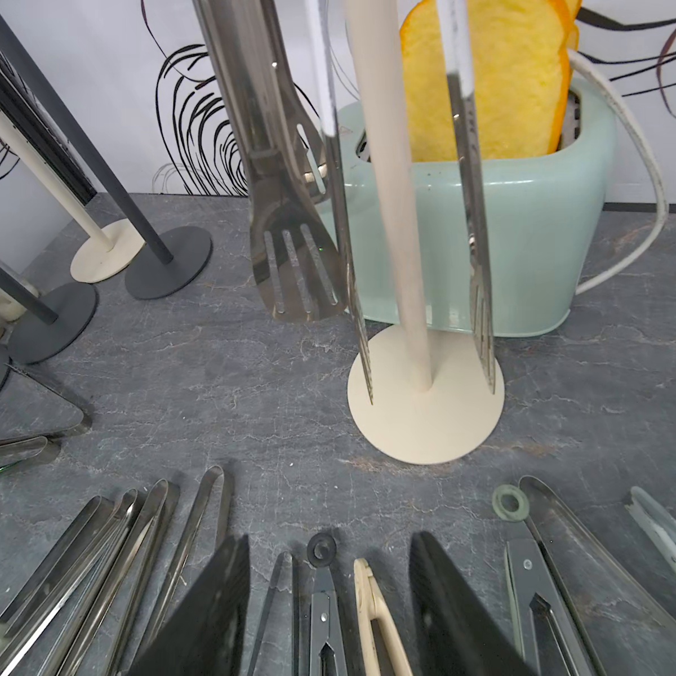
- Find the left/right offset of the pale green container at pixel [543, 193] relative to the tips of the gripper.
a. 5 inches to the right
b. 5 inches to the left
- a.
- distance from camera to the pale green container at pixel [543, 193]?
a. 9 inches
b. 17 inches
c. 3 inches
d. 5 inches
- a.
